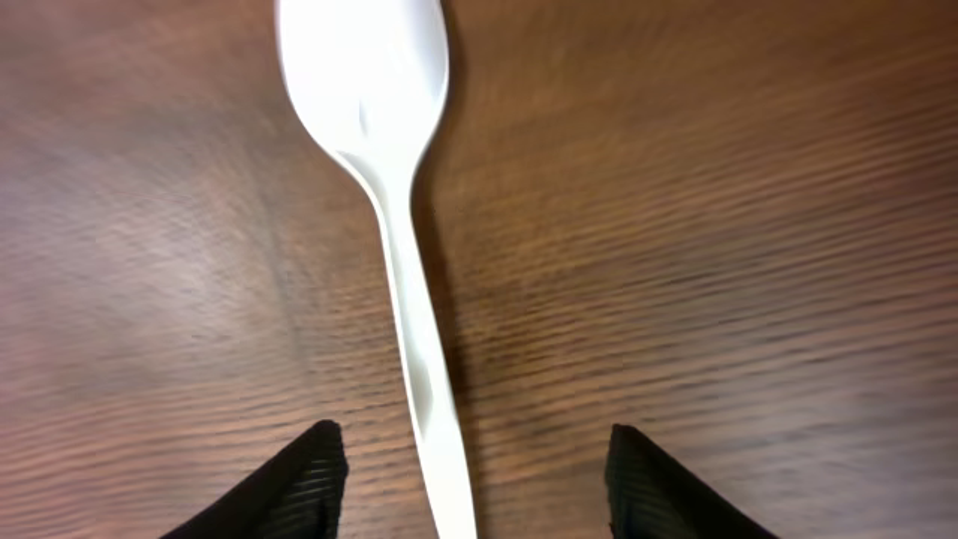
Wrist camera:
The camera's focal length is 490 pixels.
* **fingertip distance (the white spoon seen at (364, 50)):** 85 mm.
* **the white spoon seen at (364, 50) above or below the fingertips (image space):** Above.
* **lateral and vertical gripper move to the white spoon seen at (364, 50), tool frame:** Left by 24 mm, up by 70 mm.
